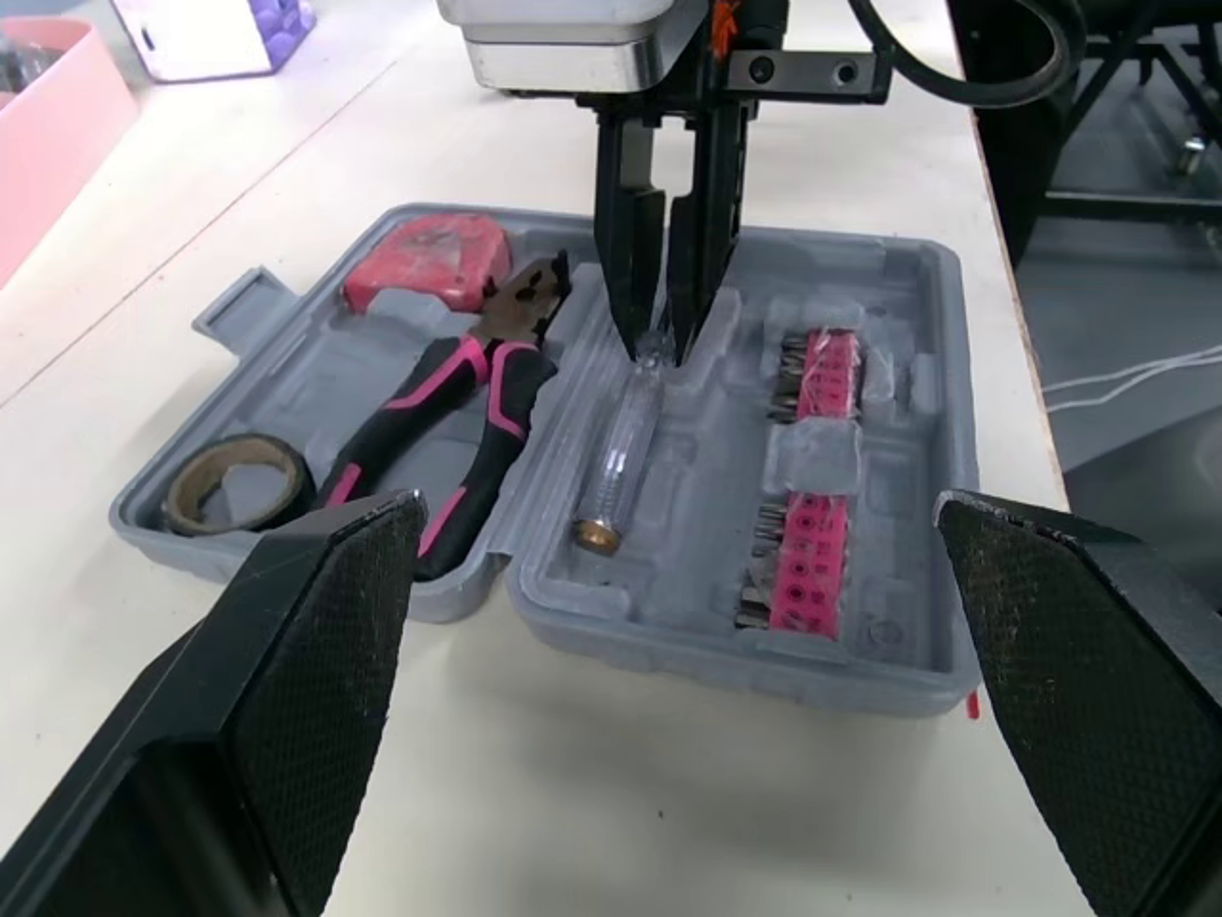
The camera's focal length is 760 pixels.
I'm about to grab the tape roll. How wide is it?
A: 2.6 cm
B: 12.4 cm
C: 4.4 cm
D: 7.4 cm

C

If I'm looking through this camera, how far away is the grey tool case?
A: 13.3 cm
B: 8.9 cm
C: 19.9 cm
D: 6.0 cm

C

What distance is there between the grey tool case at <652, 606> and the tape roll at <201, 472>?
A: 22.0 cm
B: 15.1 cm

B

